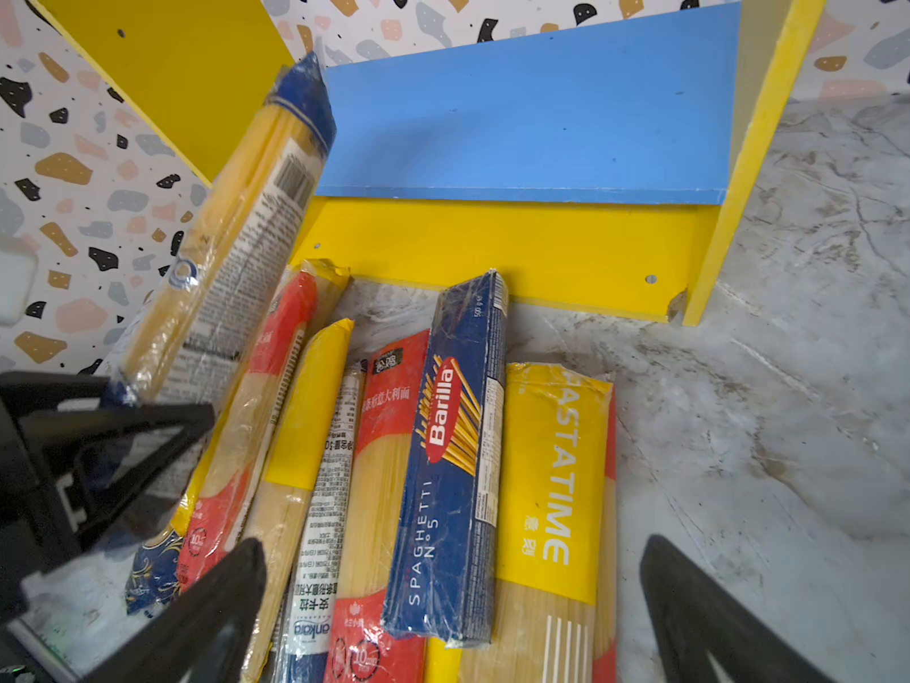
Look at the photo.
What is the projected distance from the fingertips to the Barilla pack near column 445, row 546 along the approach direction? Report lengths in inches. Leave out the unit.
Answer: 3.8
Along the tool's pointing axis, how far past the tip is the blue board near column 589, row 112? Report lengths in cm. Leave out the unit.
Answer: 27.2
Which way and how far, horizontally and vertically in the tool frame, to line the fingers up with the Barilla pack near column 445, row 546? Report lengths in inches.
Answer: 0.1 left; 5.0 down
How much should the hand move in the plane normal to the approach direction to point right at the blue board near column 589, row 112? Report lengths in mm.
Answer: 108 right; 100 up
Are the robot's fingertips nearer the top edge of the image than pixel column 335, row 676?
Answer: yes
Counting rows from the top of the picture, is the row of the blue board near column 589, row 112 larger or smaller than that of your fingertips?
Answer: smaller
